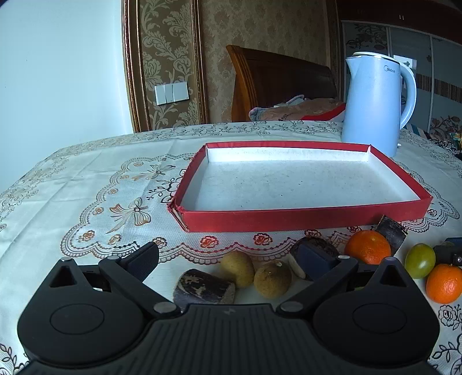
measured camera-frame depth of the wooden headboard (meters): 1.271
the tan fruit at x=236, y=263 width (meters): 0.022
